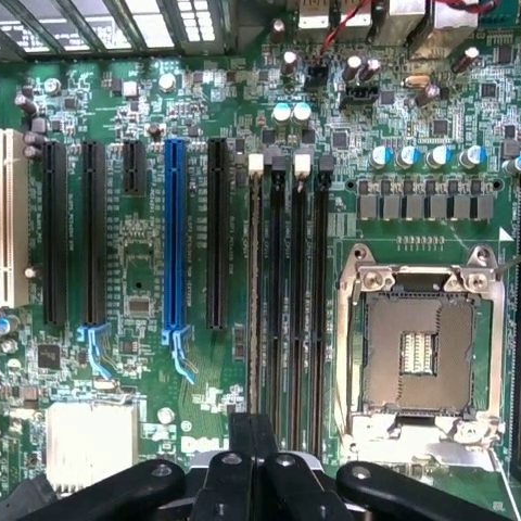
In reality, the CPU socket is 8 centimetres wide.
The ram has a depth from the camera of 21 centimetres.
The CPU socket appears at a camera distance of 20 centimetres.
